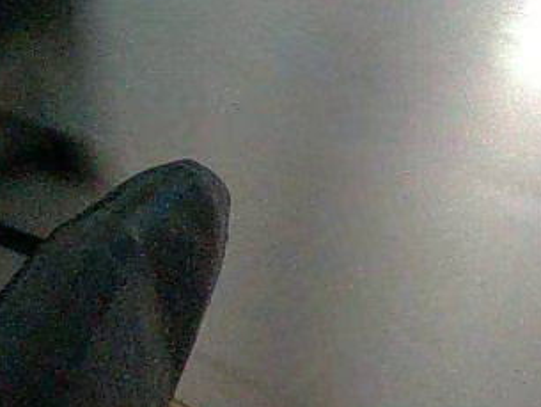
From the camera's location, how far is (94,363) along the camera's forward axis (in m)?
0.070

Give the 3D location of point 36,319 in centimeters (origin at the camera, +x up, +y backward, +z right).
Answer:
(-1.0, -6.9, -2.1)

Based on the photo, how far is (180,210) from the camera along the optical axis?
90mm

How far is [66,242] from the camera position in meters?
0.079

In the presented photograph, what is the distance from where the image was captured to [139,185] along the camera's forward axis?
3.72 inches

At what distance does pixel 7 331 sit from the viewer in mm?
68

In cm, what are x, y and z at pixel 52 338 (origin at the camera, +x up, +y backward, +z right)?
(-1.2, -6.8, -1.9)

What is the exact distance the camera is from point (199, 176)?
100 millimetres

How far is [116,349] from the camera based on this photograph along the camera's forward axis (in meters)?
0.074

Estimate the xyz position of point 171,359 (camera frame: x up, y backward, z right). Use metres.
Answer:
(-0.018, -0.088, -0.011)

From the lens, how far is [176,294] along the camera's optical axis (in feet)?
0.290

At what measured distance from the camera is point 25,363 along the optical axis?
6.5cm
